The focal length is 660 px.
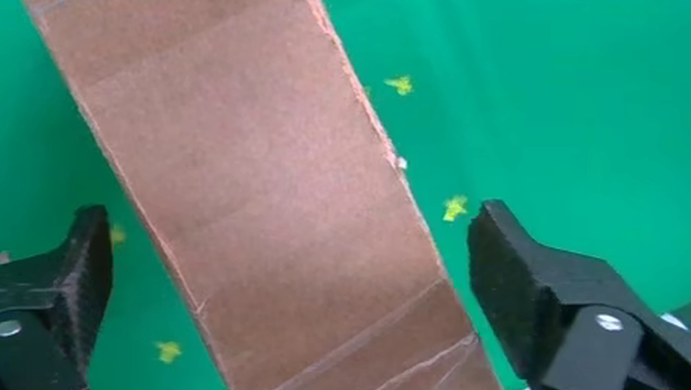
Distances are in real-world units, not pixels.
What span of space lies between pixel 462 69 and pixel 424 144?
0.048 metres

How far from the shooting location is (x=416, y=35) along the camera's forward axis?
37.7 centimetres

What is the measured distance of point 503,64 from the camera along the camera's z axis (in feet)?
1.295

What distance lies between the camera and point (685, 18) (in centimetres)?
42.8

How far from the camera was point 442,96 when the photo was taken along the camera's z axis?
1.269ft

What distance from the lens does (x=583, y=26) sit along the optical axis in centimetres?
40.7

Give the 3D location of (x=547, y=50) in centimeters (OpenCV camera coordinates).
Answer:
(11.4, -8.3, 40.2)

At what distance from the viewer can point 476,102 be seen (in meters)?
0.394

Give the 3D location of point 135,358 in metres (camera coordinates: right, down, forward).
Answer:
(-0.112, 0.088, 0.341)

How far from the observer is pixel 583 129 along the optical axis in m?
0.417

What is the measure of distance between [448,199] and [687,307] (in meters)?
0.189

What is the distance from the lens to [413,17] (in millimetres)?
374

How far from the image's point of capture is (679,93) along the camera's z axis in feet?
1.426

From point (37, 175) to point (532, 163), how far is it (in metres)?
0.280

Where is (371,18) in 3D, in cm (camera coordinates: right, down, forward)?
(1.3, -9.6, 36.7)
